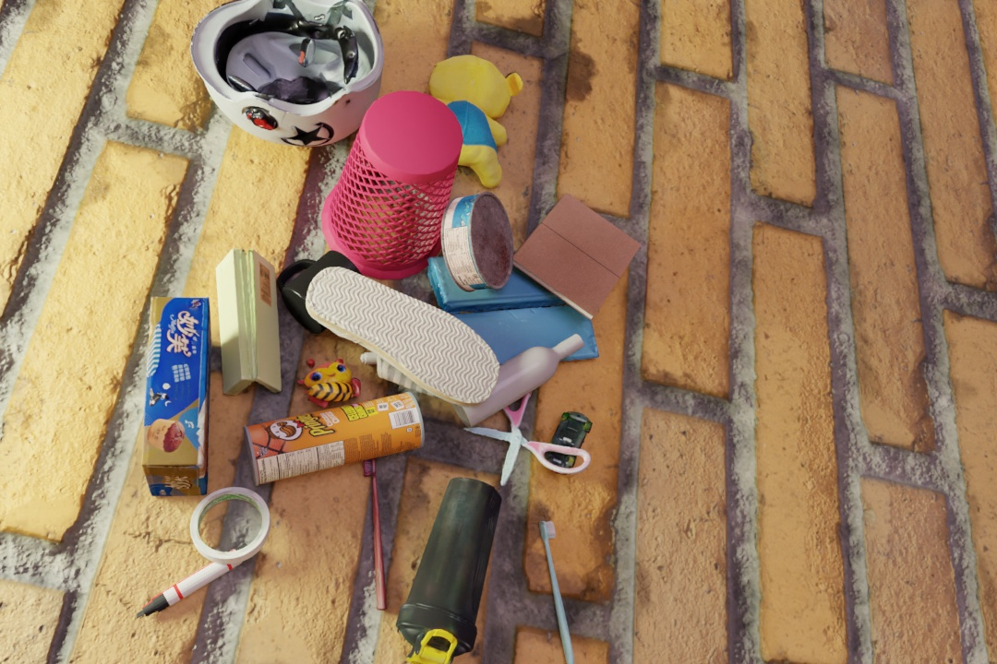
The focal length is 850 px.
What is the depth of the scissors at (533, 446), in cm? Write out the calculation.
Edge pixels: (526, 394), (576, 473)
Actual size across the line of sight ~ 12.4 cm
Size in pixels = sqrt((576 - 526)**2 + (473 - 394)**2) = 93 px
Depth = focal length * actual size / size in pixels = 850 * 12.4 / 93 = 113.3 cm
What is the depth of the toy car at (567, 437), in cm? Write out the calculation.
Edge pixels: (580, 412), (557, 466)
Actual size across the line of sight ~ 7.9 cm
Size in pixels = sqrt((580 - 557)**2 + (466 - 412)**2) = 59 px
Depth = focal length * actual size / size in pixels = 850 * 7.9 / 59 = 113.8 cm
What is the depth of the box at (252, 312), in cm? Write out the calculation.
Edge pixels: (233, 248), (240, 393)
Actual size across the line of sight ~ 19.0 cm
Size in pixels = sqrt((240 - 233)**2 + (393 - 248)**2) = 145 px
Depth = focal length * actual size / size in pixels = 850 * 19.0 / 145 = 111.4 cm
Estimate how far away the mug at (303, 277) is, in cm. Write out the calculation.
Edge pixels: (338, 251), (297, 321)
Actual size across the line of sight ~ 11.0 cm
Size in pixels = sqrt((338 - 297)**2 + (321 - 251)**2) = 81 px
Depth = focal length * actual size / size in pixels = 850 * 11.0 / 81 = 115.4 cm
